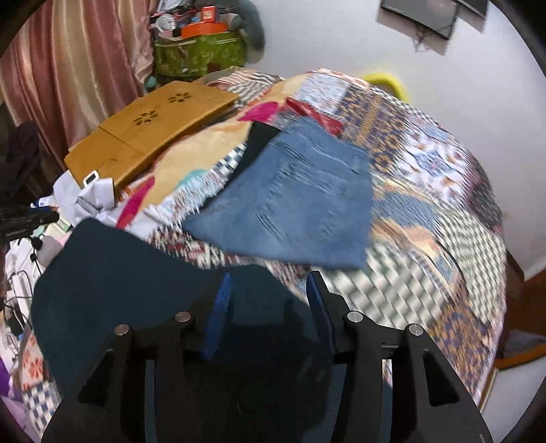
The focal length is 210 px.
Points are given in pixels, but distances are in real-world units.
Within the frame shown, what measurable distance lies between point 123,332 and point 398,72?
1407 millimetres

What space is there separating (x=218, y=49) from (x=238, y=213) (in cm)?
131.7

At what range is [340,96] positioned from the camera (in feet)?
1.462

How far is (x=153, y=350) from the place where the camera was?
0.059 meters

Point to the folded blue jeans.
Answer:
[297,208]

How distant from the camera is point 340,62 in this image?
93.9 centimetres

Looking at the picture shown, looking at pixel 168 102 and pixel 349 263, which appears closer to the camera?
pixel 349 263

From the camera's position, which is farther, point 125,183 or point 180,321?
point 125,183

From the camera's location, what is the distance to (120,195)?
0.384m

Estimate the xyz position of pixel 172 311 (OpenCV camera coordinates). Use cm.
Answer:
(-8.4, 7.5, 16.1)

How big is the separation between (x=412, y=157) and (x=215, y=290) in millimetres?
532

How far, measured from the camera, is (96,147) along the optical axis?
0.409 meters

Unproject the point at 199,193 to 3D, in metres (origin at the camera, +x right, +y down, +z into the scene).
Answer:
(-0.114, -0.054, 0.335)

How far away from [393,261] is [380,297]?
44 mm

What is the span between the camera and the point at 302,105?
1.455ft

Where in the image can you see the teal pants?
(129, 279)

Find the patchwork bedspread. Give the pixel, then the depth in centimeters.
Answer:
[426,218], 26.7 centimeters

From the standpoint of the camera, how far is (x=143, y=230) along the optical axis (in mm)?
285

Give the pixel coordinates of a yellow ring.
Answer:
[389, 81]

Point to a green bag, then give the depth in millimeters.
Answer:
(198, 55), 910 millimeters

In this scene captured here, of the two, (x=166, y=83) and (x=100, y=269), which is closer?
(x=100, y=269)

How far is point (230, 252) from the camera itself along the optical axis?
0.885 feet
